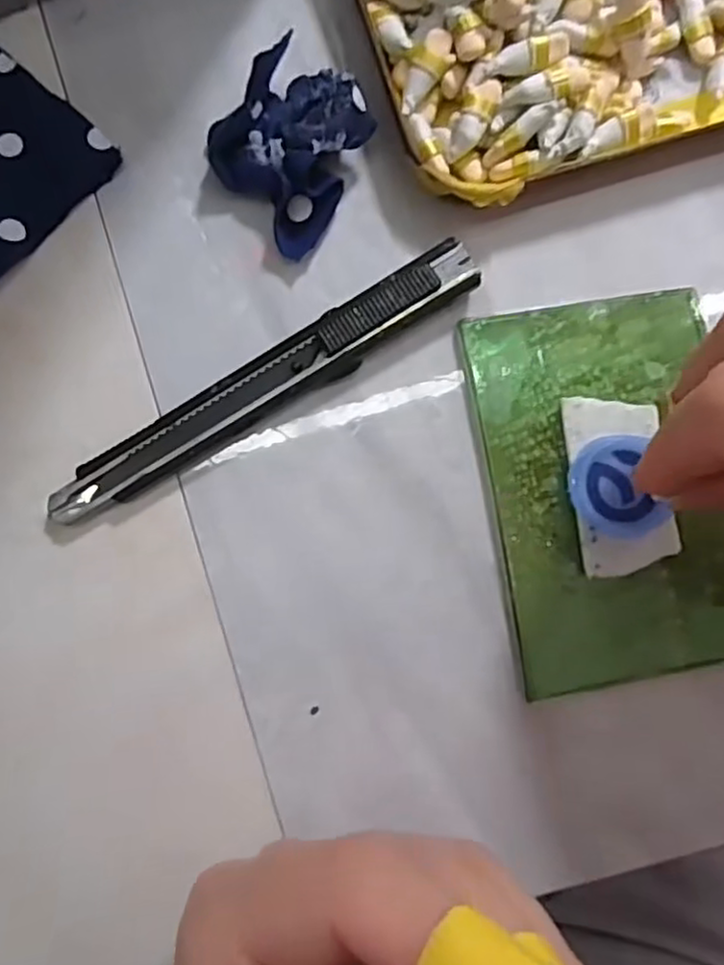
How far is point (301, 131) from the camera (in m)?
0.178
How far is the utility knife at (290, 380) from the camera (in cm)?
18.7
